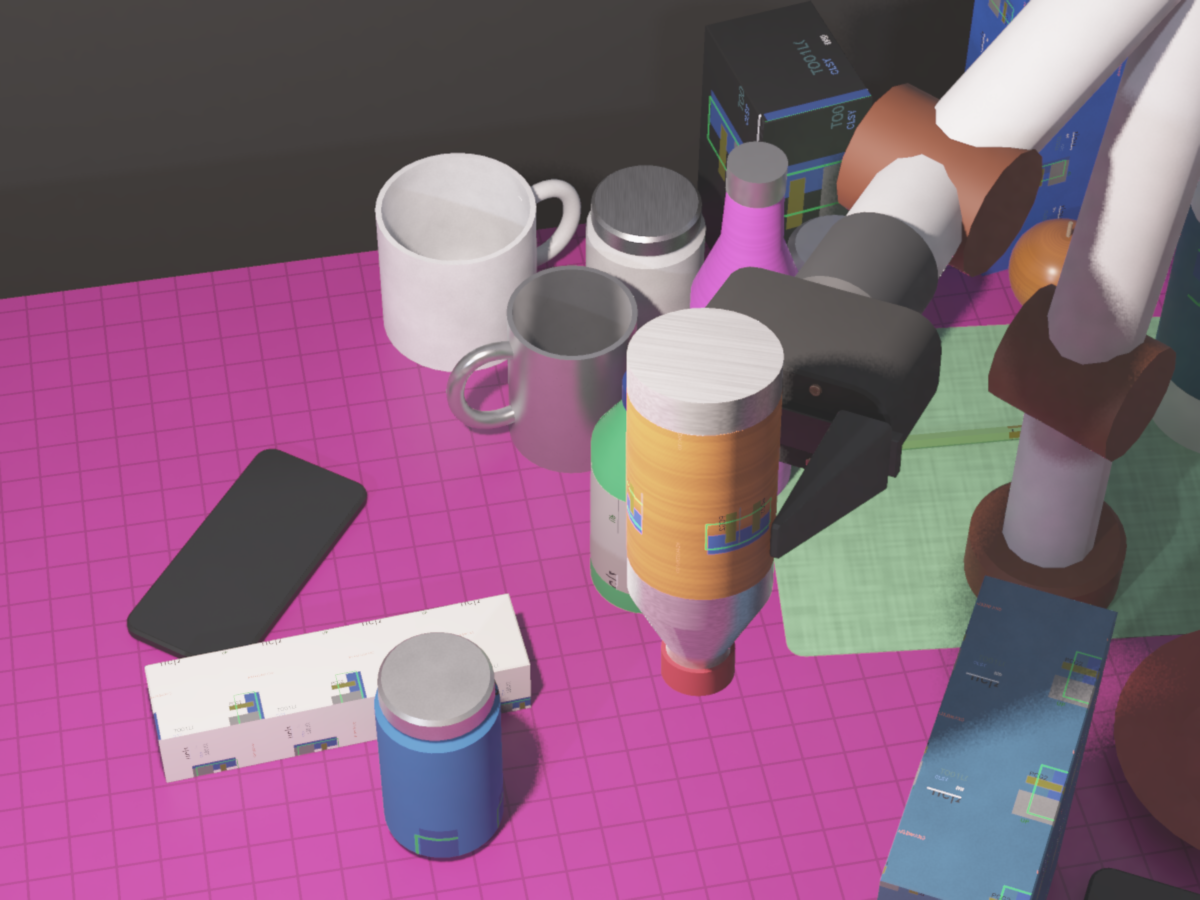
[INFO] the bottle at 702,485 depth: 1.02 metres.
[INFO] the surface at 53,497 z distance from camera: 1.53 metres.
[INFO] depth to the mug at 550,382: 1.49 metres.
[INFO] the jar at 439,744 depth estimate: 1.30 metres.
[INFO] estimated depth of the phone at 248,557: 1.49 metres.
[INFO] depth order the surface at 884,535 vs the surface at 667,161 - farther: The surface at 667,161.
